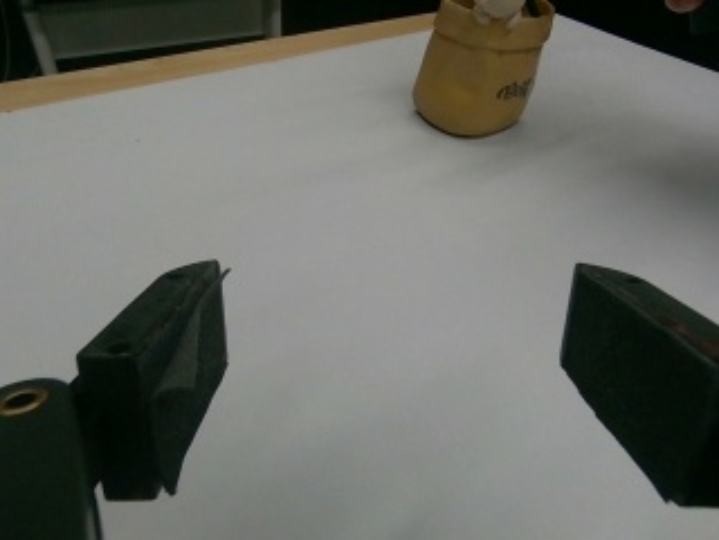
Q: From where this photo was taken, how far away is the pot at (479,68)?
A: ~311 millimetres.
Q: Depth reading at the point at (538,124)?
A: ~372 millimetres.
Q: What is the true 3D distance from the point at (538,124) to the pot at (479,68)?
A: ~86 millimetres.
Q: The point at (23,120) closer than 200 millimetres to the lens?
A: No.
